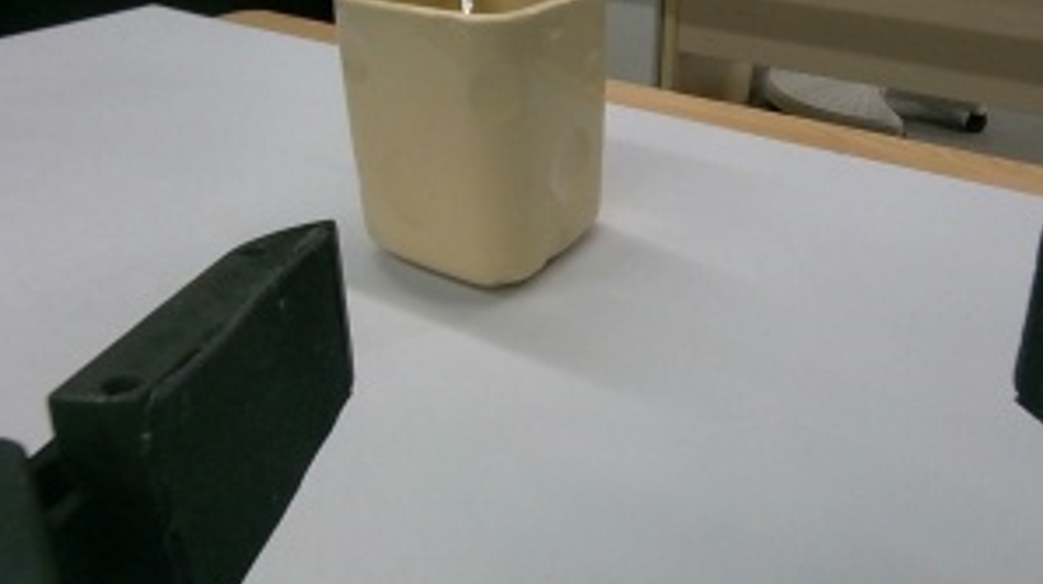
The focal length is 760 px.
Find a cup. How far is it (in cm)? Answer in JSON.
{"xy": [474, 89], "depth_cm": 25.0}
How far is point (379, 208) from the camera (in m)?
0.299
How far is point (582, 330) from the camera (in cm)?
27.8
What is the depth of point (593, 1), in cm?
28.3
